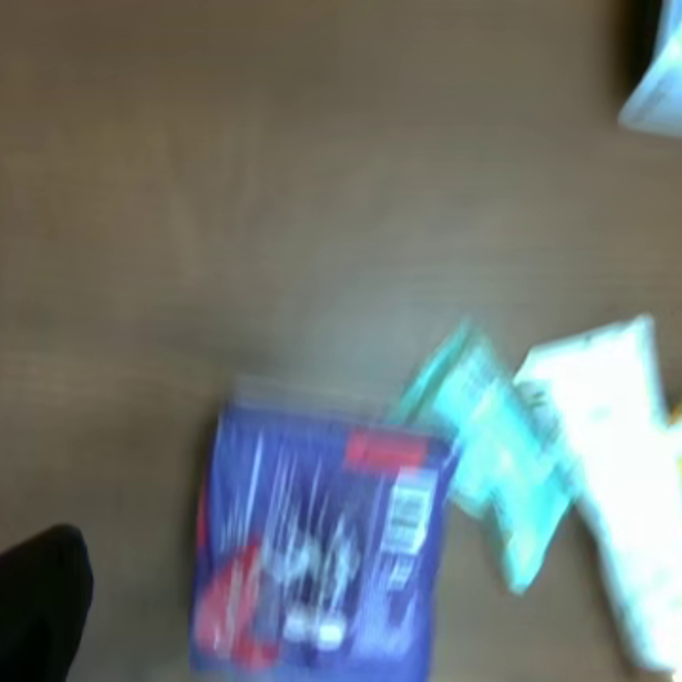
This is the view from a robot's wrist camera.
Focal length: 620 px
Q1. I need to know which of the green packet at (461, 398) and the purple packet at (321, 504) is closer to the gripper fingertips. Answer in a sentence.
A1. Of the green packet at (461, 398) and the purple packet at (321, 504), the one with less distance to the fingertips is the purple packet.

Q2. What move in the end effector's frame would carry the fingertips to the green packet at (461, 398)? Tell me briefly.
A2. Move 3.4 cm right, 11.6 cm down and 23.9 cm forward.

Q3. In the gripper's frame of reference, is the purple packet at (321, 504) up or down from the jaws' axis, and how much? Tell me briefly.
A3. Go 12.8 cm down.

